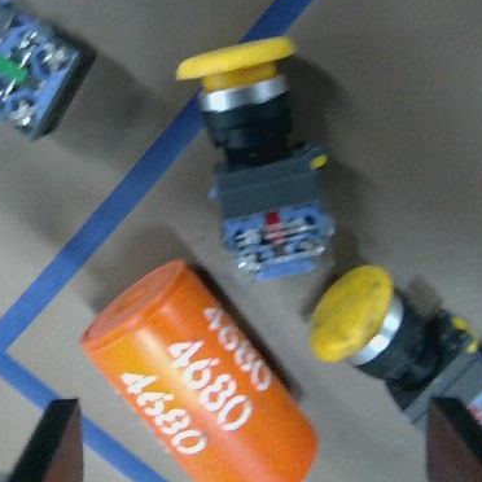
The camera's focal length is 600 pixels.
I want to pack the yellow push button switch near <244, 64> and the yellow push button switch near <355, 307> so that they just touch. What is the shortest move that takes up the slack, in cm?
7

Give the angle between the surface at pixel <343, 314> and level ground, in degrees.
81

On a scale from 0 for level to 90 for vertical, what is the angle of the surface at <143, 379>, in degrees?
10

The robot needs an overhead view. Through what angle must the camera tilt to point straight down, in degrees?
16

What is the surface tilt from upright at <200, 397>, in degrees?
77

